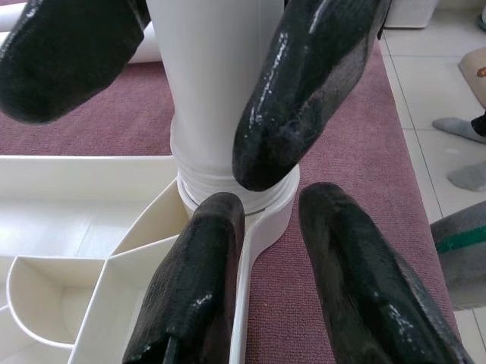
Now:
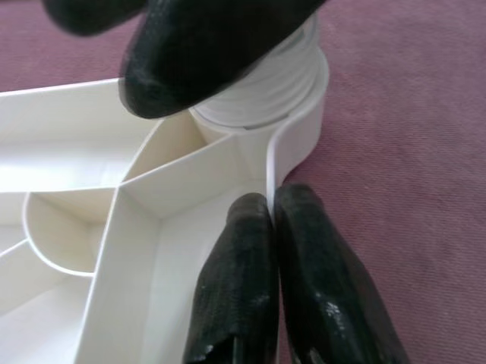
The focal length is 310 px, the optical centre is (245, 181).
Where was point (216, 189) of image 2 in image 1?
hidden
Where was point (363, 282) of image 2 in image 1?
on the gripper
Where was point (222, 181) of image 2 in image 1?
hidden
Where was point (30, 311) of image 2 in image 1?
out of view
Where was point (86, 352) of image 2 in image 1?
out of view
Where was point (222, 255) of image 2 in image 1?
on the gripper
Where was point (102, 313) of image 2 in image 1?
out of view
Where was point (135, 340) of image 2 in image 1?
out of view
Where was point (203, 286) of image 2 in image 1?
on the gripper
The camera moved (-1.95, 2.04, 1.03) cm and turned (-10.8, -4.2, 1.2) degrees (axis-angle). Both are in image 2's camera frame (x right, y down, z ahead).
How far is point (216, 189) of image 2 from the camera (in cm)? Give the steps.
Match in image 1: hidden, so can't triangulate
Depth ≈ 15.3 cm
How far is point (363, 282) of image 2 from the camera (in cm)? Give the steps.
Match in image 1: it moves with the camera, so can't triangulate
Depth ≈ 5.8 cm
